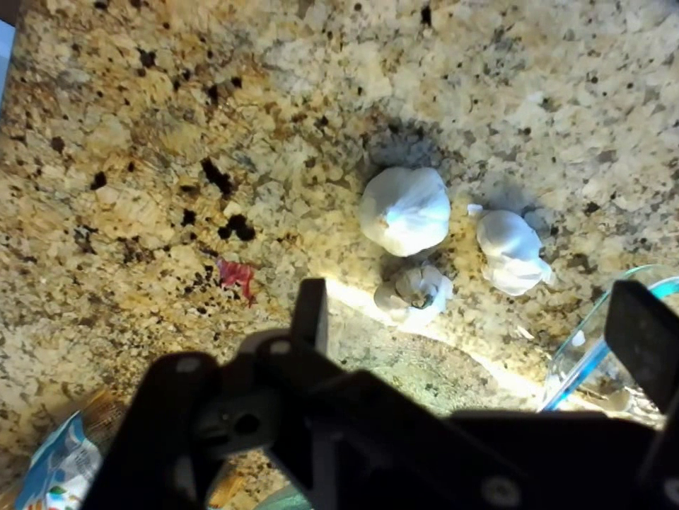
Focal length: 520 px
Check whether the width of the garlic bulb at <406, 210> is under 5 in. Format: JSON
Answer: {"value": true}
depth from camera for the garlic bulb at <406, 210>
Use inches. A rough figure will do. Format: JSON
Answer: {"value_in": 13}
